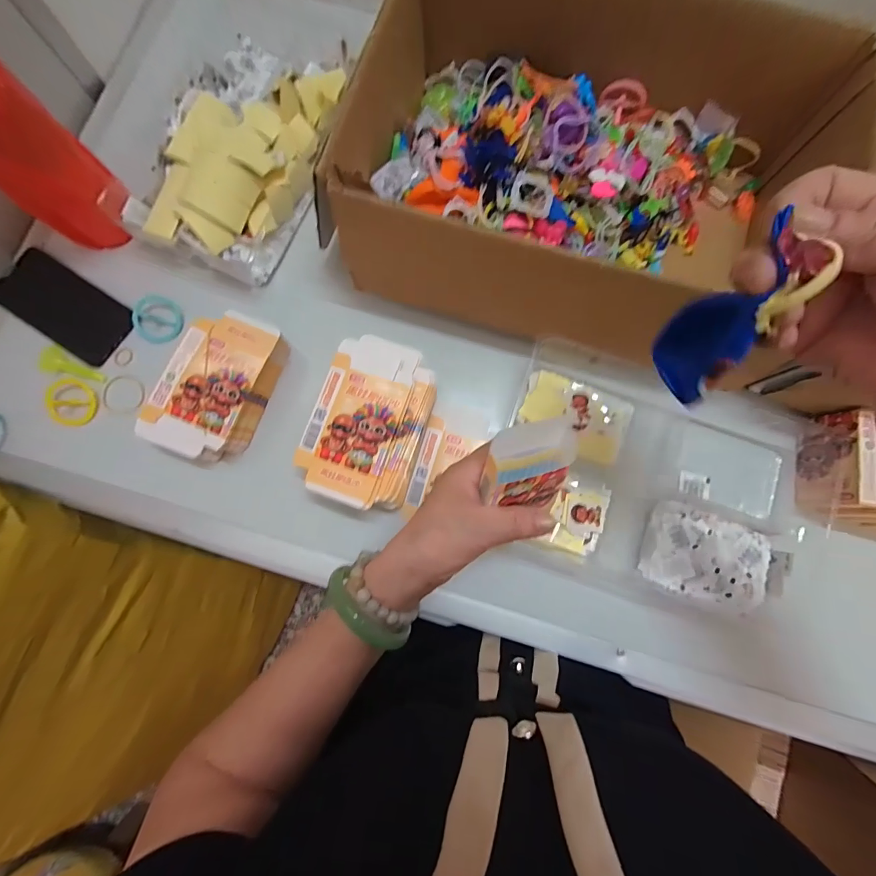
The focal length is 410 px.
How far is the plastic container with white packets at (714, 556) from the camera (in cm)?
40.9
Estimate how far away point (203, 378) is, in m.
0.391
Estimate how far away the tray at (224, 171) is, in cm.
45.6
